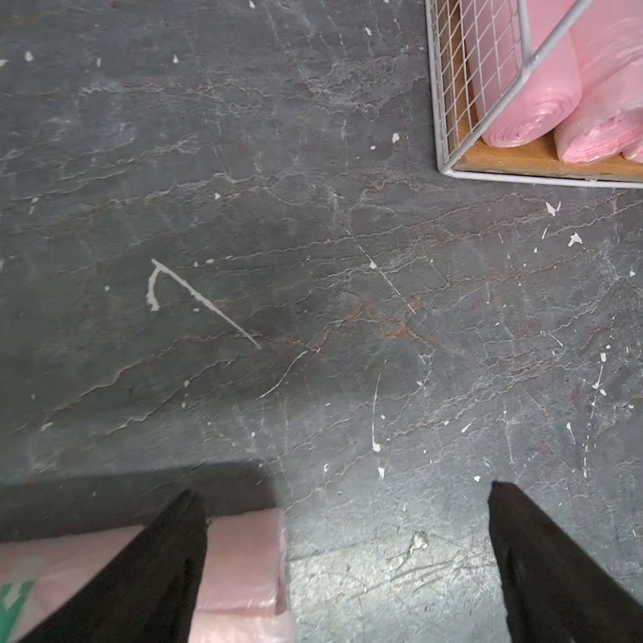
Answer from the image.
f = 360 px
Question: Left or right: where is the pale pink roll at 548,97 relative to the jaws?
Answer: I'm going with right.

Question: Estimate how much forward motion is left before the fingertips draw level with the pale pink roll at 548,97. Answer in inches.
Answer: 5.7 inches more.

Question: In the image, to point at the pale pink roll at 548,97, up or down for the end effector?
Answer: Camera frame says up.

